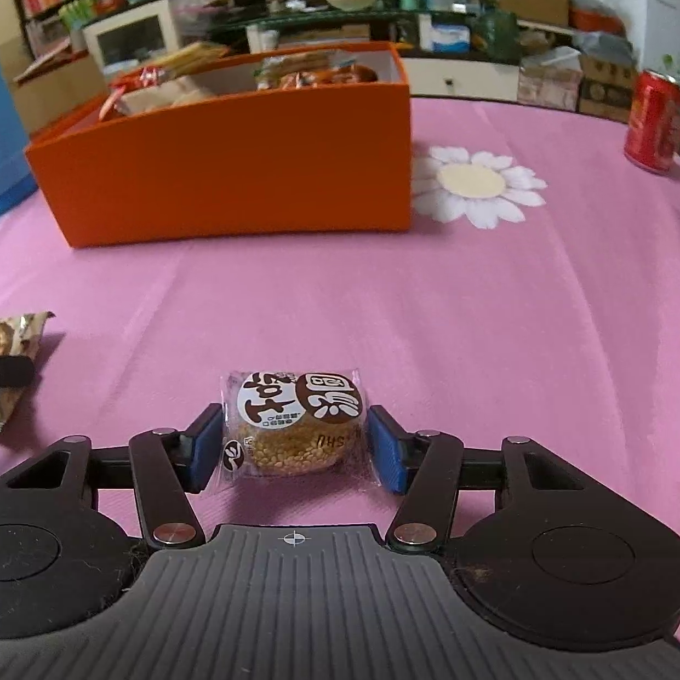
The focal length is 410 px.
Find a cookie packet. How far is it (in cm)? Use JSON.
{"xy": [286, 424], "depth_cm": 11.7}
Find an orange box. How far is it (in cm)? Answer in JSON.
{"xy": [316, 159], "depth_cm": 23.4}
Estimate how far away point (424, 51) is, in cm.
124.2
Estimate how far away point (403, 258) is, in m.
0.246
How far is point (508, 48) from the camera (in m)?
1.099
